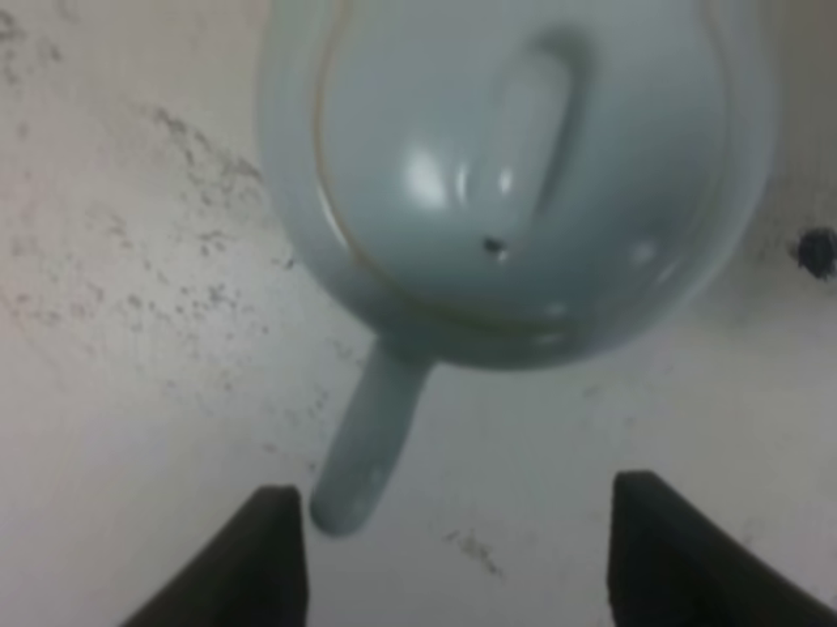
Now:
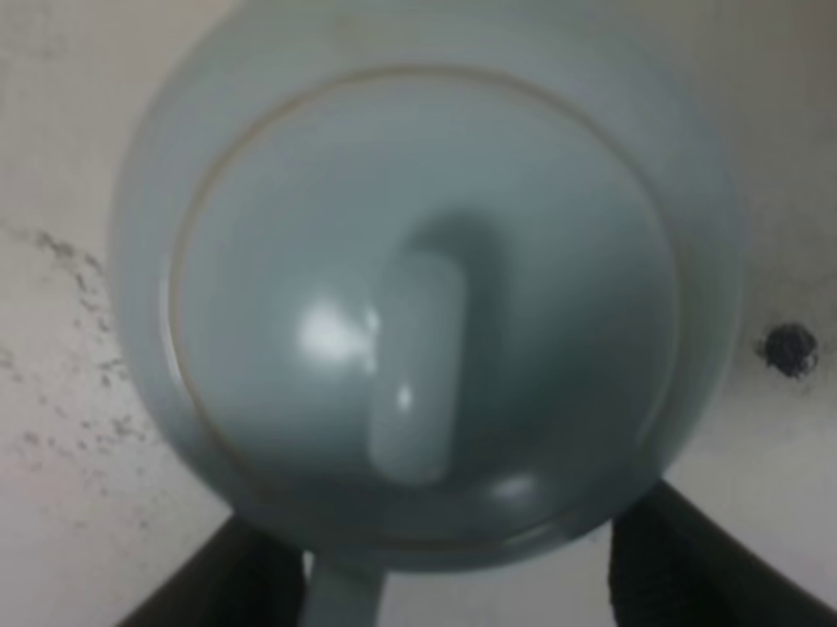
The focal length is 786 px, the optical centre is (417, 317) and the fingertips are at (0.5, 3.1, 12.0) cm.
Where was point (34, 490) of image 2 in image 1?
[133, 349]
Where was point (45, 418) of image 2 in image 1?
[148, 283]
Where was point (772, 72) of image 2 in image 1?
out of view
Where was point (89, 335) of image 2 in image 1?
[193, 207]
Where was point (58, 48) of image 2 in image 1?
out of view
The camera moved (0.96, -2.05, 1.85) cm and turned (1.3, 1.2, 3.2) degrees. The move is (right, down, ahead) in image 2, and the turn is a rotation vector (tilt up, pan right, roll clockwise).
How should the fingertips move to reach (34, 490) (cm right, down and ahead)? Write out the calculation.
Same point in image 1: (133, 349)
Lens distortion: small
With the camera's turn undone = (133, 349) rotated by (-1.3, -1.2, -3.2) degrees = (117, 384)
Parallax in y = 384 − 490 = -106 px
Pixels from centre = 384 − 317 = 67 px
Depth = (focal length × move down − pixels from centre × move ahead) / parallax = (786 × (-2.05) − 67 × 1.85) / (-106) = (-1611.3 − 123.95) / (-106) = -1735.25 / (-106) = 16.4 cm
Right of the camera ≈ -7.8 cm
Down from the camera ≈ 3.5 cm
Offset = (right, down, depth) − fingertips = (-7.8, 3.5, 16.4) − (0.5, 3.1, 12.0) = (-8.3, 0.4, 4.4) cm
Would closing now pinch that exact spot? no
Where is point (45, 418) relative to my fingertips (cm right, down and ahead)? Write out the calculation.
Same point in image 1: (148, 283)
Lens distortion: small
With the camera's turn undone = (148, 283) rotated by (-1.3, -1.2, -3.2) degrees = (129, 316)
Parallax in y = 316 − 418 = -102 px
Pixels from centre = 316 − 317 = -1 px
Depth = (focal length × move down − pixels from centre × move ahead) / parallax = (786 × (-2.05) − (-1) × 1.85) / (-102) = (-1611.3 − (-1.85)) / (-102) = -1609.45 / (-102) = 15.8 cm
Right of the camera = (x − centre x) × depth / focal length = (45 − 417) × 15.8 / 786 = -7.5 cm
Down from the camera = (y − centre y) × depth / focal length = (418 − 317) × 15.8 / 786 = 2.0 cm
Offset = (right, down, depth) − fingertips = (-7.5, 2.0, 15.8) − (0.5, 3.1, 12.0) = (-8.0, -1.1, 3.8) cm
Would closing now pinch that exact spot? no
